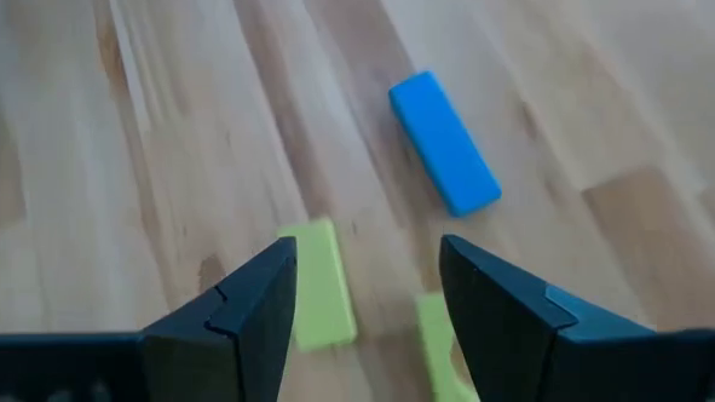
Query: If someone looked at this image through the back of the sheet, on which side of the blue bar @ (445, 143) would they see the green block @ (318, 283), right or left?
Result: right
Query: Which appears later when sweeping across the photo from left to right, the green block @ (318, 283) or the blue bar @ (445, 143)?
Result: the blue bar
